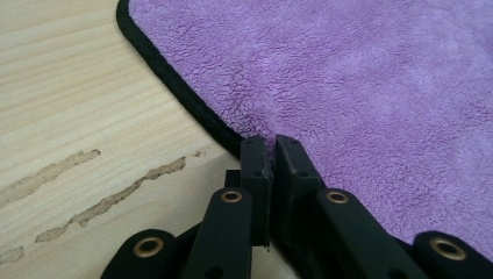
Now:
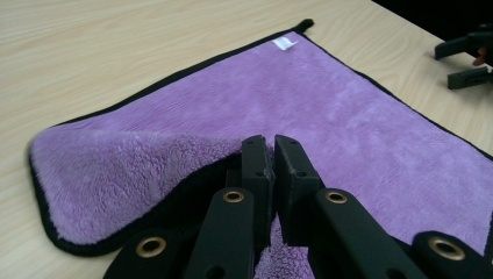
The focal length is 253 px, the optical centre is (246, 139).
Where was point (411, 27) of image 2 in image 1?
out of view
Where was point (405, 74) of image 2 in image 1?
out of view
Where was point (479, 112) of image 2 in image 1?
out of view
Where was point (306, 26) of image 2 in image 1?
out of view
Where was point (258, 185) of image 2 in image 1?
on the gripper
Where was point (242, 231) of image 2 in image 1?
on the gripper
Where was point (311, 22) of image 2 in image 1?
out of view
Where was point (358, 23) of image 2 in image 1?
out of view
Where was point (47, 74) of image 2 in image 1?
out of view
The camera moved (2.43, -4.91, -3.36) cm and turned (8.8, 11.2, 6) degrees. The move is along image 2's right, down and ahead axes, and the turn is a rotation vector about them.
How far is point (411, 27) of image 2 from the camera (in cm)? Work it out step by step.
Same point in image 1: out of view, so can't triangulate
Depth ≈ 46.7 cm
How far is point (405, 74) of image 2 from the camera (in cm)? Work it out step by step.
Same point in image 1: out of view, so can't triangulate
Depth ≈ 35.2 cm
